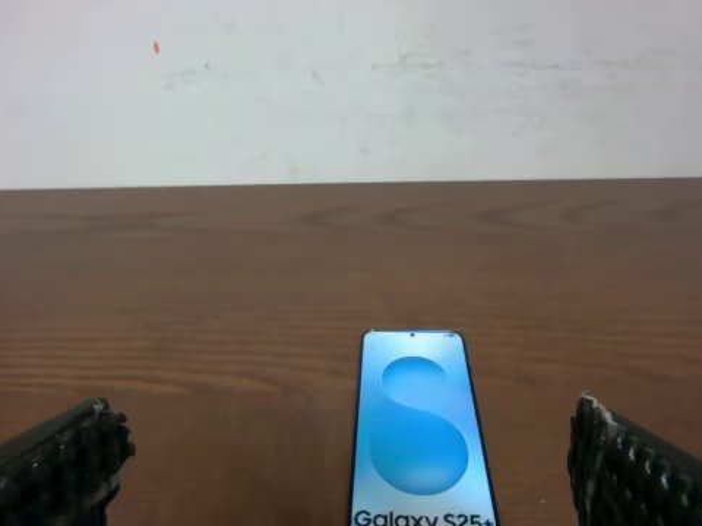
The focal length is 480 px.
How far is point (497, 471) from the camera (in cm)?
26.4
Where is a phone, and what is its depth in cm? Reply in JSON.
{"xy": [421, 475], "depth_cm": 25.4}
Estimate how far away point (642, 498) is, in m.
0.077
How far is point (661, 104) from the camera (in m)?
0.570
